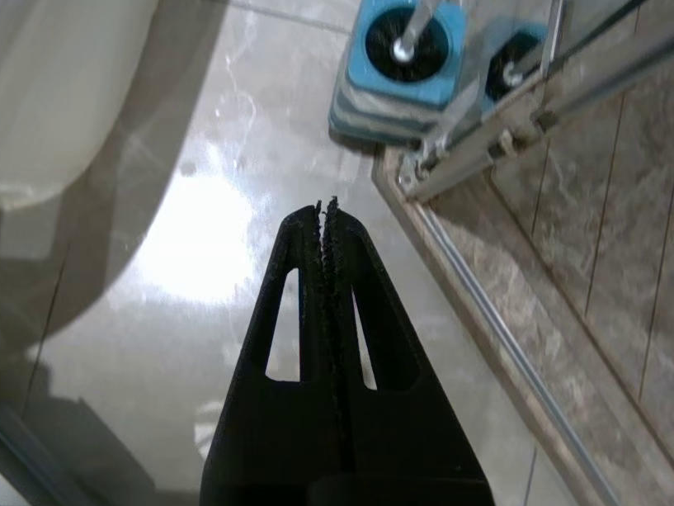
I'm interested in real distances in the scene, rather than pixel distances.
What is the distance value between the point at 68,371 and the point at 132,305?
0.105 meters

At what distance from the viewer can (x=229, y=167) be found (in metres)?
0.639

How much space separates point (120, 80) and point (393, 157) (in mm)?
337

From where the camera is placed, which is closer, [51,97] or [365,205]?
[51,97]

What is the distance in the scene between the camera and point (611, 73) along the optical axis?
278mm

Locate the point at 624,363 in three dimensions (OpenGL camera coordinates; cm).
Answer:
(33.6, -13.1, -67.0)

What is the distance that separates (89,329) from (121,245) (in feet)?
0.348

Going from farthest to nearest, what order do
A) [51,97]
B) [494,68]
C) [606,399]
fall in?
[606,399] → [51,97] → [494,68]

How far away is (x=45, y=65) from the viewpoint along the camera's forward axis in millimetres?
457

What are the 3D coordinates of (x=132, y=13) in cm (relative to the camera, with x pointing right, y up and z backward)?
(-23.7, 27.7, -58.4)

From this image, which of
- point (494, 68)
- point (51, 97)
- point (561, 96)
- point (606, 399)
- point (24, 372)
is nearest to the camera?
point (561, 96)

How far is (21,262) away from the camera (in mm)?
587

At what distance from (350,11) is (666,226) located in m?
0.474

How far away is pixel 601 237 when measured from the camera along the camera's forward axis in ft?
2.259

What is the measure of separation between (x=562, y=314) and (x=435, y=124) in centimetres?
28.5

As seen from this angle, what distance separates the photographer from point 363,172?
66.8 centimetres

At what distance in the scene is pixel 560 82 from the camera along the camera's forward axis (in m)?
0.326

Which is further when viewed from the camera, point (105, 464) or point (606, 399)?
point (606, 399)

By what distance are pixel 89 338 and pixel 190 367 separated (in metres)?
0.124

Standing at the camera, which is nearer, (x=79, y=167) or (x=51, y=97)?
(x=51, y=97)

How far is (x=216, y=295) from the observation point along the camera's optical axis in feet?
2.035

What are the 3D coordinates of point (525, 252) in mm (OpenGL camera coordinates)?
(217, 1, -654)

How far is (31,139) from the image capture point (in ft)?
1.651
